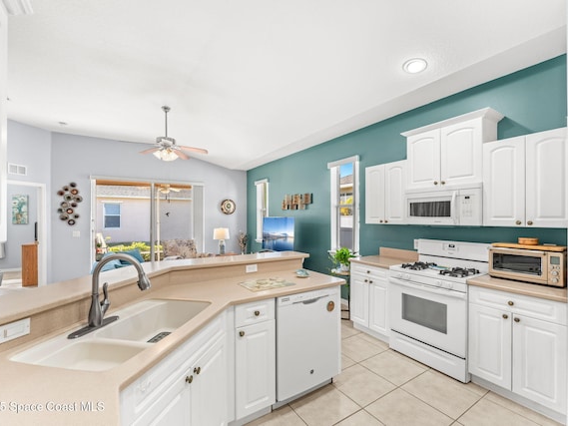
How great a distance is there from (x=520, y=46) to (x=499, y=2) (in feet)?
1.78

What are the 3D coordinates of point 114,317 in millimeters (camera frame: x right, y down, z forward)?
(-938, 581, 1517)

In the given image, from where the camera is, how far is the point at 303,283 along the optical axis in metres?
2.22

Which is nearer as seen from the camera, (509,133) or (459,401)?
(459,401)

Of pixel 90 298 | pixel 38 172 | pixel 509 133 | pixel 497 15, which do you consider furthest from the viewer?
pixel 38 172

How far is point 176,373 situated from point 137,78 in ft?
10.6

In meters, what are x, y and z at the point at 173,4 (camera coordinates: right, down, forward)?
(-0.83, -1.56, 2.04)

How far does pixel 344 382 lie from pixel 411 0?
3.00 m

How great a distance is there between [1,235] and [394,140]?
12.1 feet

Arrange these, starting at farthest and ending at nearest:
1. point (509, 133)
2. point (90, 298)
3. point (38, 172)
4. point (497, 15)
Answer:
point (38, 172), point (509, 133), point (497, 15), point (90, 298)

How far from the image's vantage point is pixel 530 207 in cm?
216

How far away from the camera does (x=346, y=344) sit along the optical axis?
3044 mm

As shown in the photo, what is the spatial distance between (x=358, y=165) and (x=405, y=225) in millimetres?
1178

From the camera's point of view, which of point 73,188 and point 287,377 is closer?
point 287,377

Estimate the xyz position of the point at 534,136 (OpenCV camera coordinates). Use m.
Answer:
(2.01, -0.62, 2.13)

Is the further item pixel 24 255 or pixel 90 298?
pixel 24 255

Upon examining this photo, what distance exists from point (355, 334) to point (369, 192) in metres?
1.80

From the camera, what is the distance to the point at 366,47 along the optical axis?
2.29 meters

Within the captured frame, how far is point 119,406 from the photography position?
859 mm

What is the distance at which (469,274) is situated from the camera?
7.96 ft

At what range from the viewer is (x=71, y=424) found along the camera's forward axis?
0.73m

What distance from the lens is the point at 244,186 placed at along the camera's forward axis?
761 centimetres

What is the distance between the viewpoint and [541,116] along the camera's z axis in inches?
91.3
